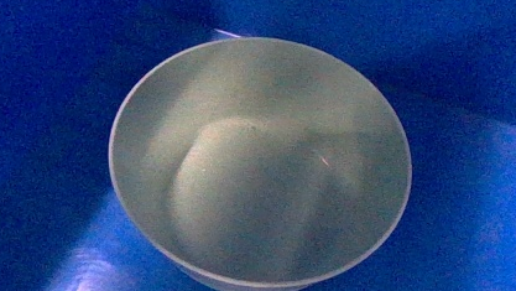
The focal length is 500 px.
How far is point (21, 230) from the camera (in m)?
0.230
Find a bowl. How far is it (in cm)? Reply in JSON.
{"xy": [261, 159], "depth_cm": 25.5}
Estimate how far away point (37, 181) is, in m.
0.242
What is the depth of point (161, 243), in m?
0.204
